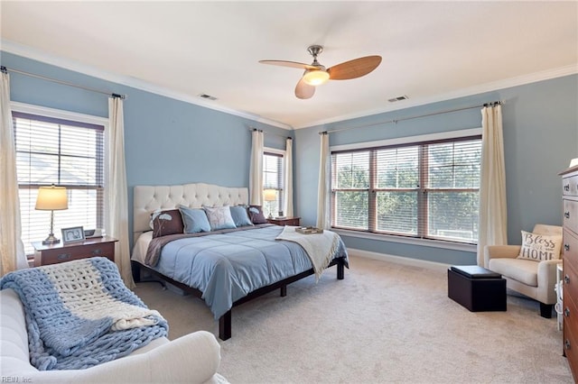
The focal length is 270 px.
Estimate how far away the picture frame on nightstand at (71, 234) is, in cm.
293.8
